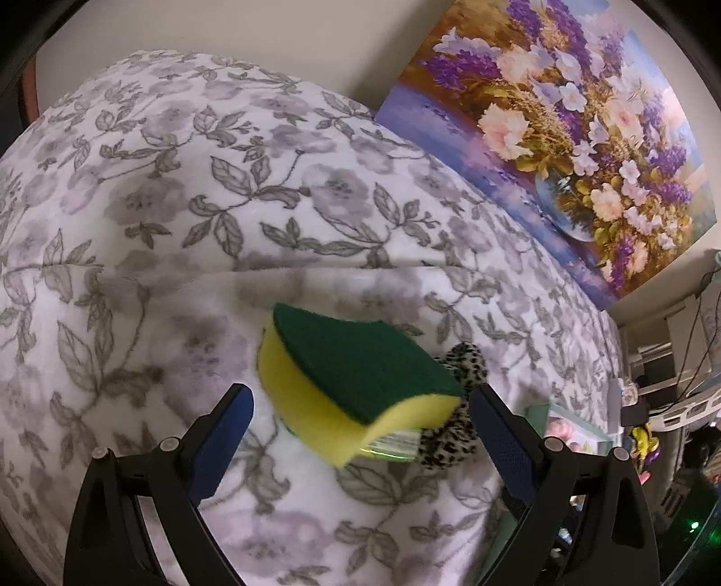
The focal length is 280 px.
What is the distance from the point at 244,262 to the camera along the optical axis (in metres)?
0.176

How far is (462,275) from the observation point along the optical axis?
0.783 feet

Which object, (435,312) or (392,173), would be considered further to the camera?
(392,173)

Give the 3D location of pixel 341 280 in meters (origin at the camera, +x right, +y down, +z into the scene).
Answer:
(-0.012, -0.020, 0.187)

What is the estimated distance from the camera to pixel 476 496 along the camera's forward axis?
0.185 m

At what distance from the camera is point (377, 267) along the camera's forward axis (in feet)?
0.720

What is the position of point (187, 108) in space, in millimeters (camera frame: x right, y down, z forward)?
(-187, -219, 197)

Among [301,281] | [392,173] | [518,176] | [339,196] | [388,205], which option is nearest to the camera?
[301,281]

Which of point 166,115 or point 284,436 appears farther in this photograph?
point 166,115

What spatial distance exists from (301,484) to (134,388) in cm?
11.8

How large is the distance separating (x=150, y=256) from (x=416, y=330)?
0.206 m

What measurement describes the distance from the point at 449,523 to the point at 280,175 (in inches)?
12.88

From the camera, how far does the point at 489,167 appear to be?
31.3 centimetres

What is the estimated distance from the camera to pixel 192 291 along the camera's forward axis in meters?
0.149

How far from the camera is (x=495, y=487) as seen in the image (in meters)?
0.195

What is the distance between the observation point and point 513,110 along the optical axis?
0.778 ft

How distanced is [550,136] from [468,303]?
264 mm

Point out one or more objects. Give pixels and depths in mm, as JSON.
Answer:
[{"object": "leopard-print scrunchie", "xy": [454, 441], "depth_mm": 154}]
